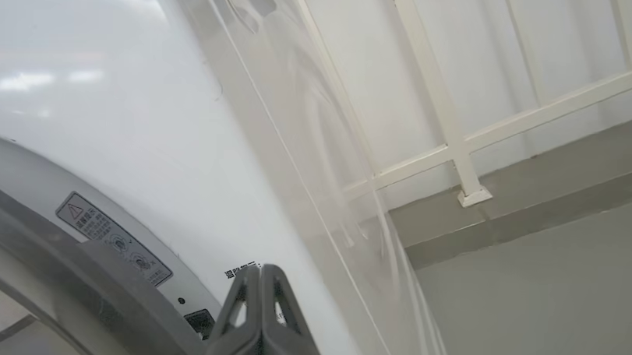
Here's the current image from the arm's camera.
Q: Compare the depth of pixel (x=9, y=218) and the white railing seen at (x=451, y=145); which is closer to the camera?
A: pixel (x=9, y=218)
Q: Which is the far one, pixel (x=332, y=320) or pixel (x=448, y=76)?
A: pixel (x=448, y=76)
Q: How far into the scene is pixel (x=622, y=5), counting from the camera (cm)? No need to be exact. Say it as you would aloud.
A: one hundred five centimetres
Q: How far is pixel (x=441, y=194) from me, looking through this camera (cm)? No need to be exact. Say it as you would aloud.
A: one hundred twenty-four centimetres
